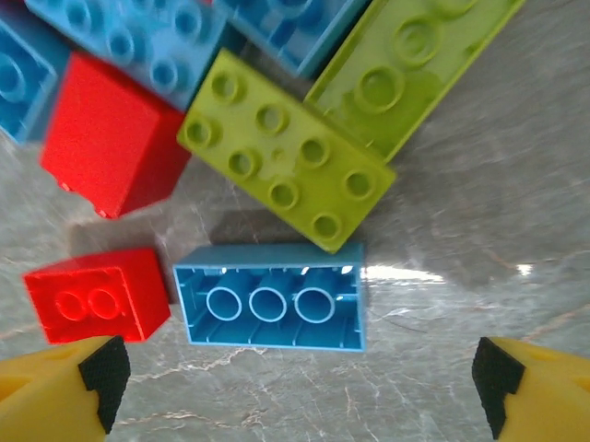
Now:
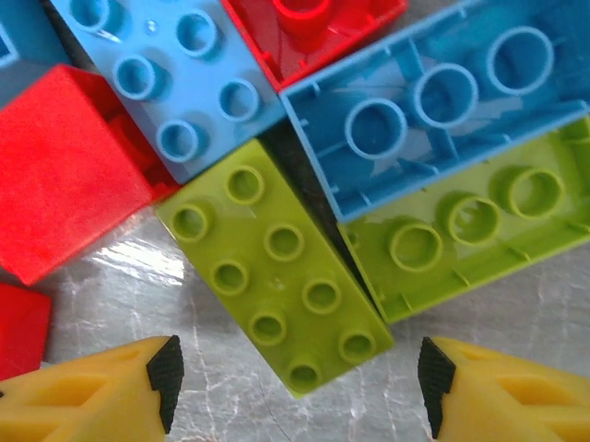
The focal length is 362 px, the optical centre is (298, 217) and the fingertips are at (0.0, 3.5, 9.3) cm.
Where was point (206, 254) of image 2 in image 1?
[217, 153]
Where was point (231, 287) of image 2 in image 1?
[245, 172]
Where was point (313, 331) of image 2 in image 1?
[321, 184]
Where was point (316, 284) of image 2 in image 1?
[306, 142]
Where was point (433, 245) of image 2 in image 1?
[394, 79]
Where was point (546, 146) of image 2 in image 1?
out of view
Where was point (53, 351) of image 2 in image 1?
[170, 294]
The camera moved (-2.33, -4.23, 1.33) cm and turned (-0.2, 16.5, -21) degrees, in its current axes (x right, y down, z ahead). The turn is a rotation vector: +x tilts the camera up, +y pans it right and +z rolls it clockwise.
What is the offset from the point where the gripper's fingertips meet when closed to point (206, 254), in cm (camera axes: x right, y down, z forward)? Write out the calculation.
In image 1: (217, 153)
Lens distortion: small
Corrected for the turn = (217, 153) rotated by (0.2, -16.5, 21) degrees = (132, 97)
Parallax in y = 97 - 254 = -157 px
Pixels from centre = 97 - 217 = -120 px
Depth = (focal length * move down - pixels from centre * move ahead) / parallax = (362 * (-4.23) - (-120) * 1.33) / (-157) = (-1531.26 - (-159.6)) / (-157) = -1371.66 / (-157) = 8.7 cm
Right of the camera = (x - centre x) * depth / focal length = (206 - 298) * 8.7 / 362 = -2.2 cm
Down from the camera = (y - centre y) * depth / focal length = (254 - 217) * 8.7 / 362 = 0.9 cm
Offset = (right, down, depth) - fingertips = (-2.2, 0.9, 8.7) - (0.0, 3.5, 9.3) = (-2.2, -2.6, -0.6) cm
If I closed now, would that point be between the fingertips? no
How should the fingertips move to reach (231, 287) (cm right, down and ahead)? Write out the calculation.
In image 1: (245, 172)
Lens distortion: small
Corrected for the turn = (245, 172) rotated by (0.2, -16.5, 21) degrees = (156, 130)
Parallax in y = 130 - 287 = -157 px
Pixels from centre = 130 - 217 = -87 px
Depth = (focal length * move down - pixels from centre * move ahead) / parallax = (362 * (-4.23) - (-87) * 1.33) / (-157) = (-1531.26 - (-115.71)) / (-157) = -1415.55 / (-157) = 9.0 cm
Right of the camera = (x - centre x) * depth / focal length = (231 - 298) * 9.0 / 362 = -1.7 cm
Down from the camera = (y - centre y) * depth / focal length = (287 - 217) * 9.0 / 362 = 1.7 cm
Offset = (right, down, depth) - fingertips = (-1.7, 1.7, 9.0) - (0.0, 3.5, 9.3) = (-1.7, -1.8, -0.3) cm
If I closed now, would that point be between the fingertips? maybe
